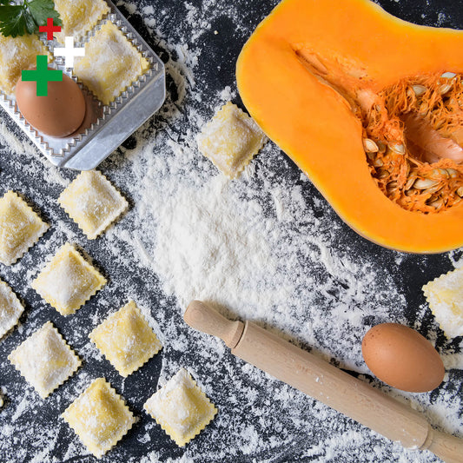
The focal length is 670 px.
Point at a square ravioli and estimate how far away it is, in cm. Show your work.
Pixel: (109, 63)
Opposite edges: (101, 100), (118, 29)
Size in pixels = sqrt((118 - 101)**2 + (100 - 29)**2) = 73 px
True size ~ 5.0 cm
Distance = focal length * true size / size in pixels = 670 * 5.0 / 73 = 45.9 cm
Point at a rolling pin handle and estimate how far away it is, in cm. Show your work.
Pixel: (213, 323)
Opposite edges: (187, 308), (241, 337)
Size in pixels = sqrt((241 - 187)**2 + (337 - 308)**2) = 61 px
True size ~ 4.1 cm
Distance = focal length * true size / size in pixels = 670 * 4.1 / 61 = 45.0 cm
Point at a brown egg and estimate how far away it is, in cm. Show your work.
Pixel: (402, 358)
Opposite edges: (365, 334), (440, 382)
Size in pixels = sqrt((440 - 365)**2 + (382 - 334)**2) = 89 px
True size ~ 5.9 cm
Distance = focal length * true size / size in pixels = 670 * 5.9 / 89 = 44.4 cm
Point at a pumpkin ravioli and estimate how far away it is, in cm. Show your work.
Pixel: (126, 340)
Opposite edges: (115, 313), (138, 367)
Size in pixels = sqrt((138 - 115)**2 + (367 - 313)**2) = 59 px
True size ~ 4.2 cm
Distance = focal length * true size / size in pixels = 670 * 4.2 / 59 = 47.7 cm
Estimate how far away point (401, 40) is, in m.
0.411
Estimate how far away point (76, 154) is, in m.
0.467
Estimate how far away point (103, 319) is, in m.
0.485
